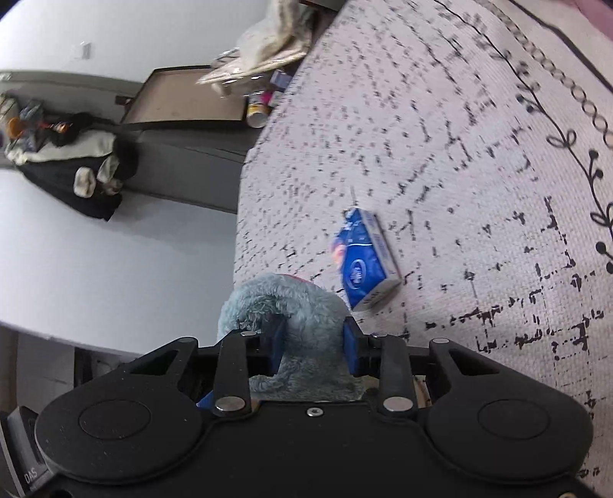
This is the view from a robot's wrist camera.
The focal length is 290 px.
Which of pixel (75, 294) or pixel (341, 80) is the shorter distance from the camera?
pixel (341, 80)

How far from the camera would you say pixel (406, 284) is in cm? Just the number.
18.9

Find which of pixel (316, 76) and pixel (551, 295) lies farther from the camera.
pixel (316, 76)

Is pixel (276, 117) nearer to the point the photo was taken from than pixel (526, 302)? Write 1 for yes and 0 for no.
0

